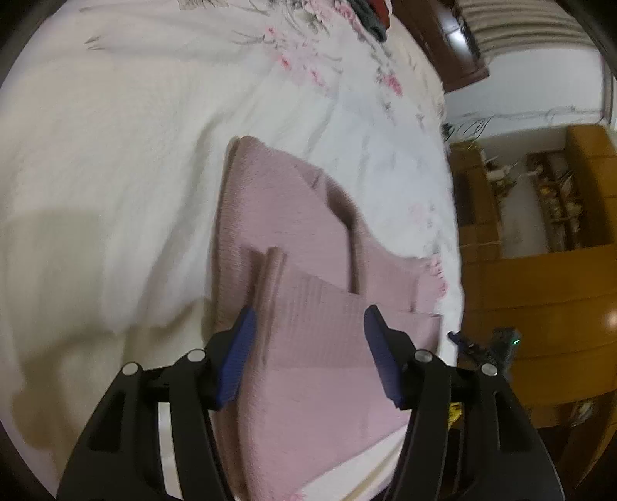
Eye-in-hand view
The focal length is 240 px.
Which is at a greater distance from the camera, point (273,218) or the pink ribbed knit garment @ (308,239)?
the pink ribbed knit garment @ (308,239)

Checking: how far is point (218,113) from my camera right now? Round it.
0.16 m

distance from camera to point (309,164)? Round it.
0.24 m

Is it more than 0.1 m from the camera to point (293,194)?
yes

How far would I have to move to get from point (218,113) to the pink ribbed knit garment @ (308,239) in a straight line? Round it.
0.14 m

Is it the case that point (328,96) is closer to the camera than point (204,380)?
no

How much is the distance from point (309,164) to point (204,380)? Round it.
0.22 m

